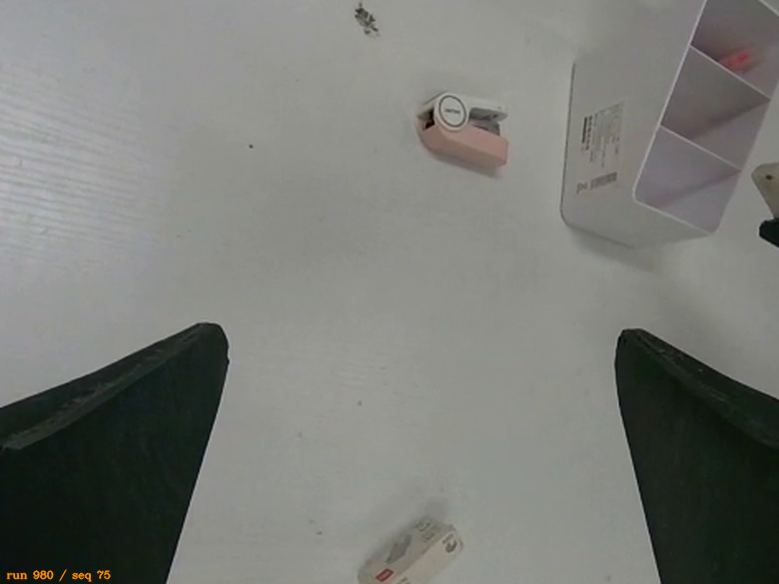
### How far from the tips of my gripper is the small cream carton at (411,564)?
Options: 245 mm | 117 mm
245 mm

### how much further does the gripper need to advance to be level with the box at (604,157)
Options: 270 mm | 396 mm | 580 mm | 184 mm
270 mm

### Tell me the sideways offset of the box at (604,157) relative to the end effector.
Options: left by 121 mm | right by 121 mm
right by 121 mm

